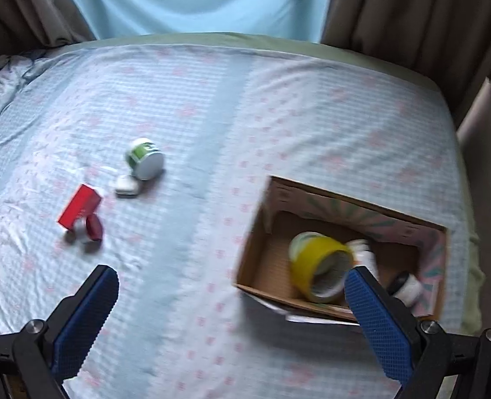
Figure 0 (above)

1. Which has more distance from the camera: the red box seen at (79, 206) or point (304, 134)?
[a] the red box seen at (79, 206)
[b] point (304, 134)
b
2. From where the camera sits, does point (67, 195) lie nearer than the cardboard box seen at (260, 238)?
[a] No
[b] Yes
a
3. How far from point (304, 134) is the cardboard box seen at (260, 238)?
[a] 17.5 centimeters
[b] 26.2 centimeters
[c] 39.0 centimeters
b
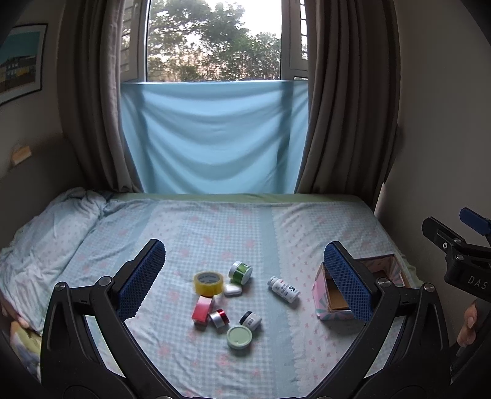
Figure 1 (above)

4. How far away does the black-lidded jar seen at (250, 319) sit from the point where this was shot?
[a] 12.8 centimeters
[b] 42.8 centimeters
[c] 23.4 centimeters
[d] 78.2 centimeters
b
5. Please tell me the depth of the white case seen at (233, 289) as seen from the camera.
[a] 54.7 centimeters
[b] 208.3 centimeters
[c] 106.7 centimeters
a
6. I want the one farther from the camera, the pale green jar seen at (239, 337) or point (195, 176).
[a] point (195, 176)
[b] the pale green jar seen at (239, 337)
a
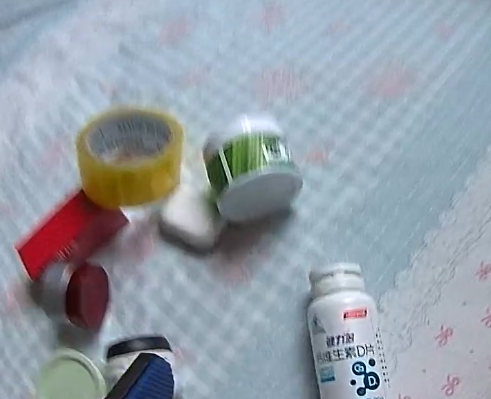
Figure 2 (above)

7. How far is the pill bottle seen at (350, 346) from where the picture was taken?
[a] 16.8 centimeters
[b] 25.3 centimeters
b
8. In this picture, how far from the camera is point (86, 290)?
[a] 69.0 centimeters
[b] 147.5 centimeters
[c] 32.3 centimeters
c
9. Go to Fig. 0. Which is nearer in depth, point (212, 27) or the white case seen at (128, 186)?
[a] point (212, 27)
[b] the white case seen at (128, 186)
b
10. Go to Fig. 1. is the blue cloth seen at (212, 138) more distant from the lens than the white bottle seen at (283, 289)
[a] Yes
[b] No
a
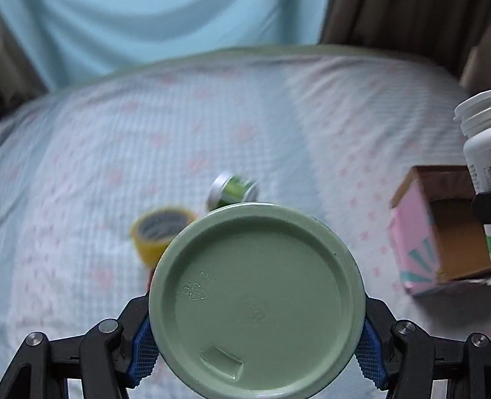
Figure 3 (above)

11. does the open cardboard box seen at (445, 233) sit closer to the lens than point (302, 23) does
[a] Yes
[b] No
a
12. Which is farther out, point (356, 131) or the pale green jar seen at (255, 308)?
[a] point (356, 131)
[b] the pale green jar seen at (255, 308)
a
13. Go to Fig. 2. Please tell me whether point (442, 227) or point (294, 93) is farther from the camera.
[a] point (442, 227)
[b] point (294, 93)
b
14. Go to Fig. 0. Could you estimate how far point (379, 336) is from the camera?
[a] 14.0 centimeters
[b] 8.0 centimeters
b
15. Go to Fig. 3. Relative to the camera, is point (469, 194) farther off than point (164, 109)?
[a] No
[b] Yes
a
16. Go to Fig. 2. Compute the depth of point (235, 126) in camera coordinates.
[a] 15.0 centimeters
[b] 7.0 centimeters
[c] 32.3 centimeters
c
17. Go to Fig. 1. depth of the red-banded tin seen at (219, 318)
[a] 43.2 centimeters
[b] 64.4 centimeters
a
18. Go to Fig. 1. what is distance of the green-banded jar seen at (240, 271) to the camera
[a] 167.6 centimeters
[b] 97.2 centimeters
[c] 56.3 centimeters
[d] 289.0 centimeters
c
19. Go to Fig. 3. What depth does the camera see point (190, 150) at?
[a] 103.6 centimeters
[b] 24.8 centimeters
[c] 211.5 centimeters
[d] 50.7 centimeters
d
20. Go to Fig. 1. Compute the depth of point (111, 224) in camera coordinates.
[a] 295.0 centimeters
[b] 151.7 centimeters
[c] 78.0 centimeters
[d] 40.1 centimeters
c
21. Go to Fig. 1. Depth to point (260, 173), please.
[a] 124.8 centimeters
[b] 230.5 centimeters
a
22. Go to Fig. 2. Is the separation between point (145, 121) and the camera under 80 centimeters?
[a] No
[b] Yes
b
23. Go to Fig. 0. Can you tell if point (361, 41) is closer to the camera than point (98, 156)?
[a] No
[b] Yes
a
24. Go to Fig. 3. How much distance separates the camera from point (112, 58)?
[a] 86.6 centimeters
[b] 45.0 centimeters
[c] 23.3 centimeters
a
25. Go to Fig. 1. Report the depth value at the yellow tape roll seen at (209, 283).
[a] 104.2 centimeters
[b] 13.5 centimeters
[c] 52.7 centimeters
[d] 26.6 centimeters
c
